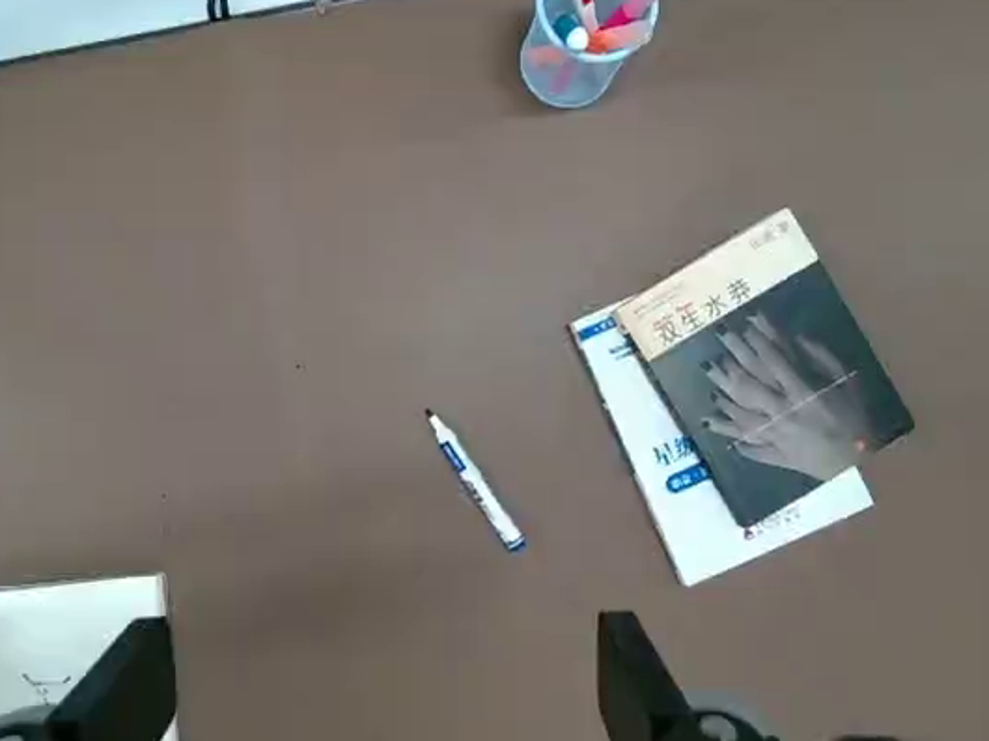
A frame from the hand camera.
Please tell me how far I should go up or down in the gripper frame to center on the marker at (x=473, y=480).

Down 91 millimeters.

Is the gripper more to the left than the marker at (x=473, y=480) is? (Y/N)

Y.

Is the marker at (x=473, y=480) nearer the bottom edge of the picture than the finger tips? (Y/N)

N.

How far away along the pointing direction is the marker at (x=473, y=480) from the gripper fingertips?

432 millimeters.

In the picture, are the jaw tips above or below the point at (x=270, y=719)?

Above.

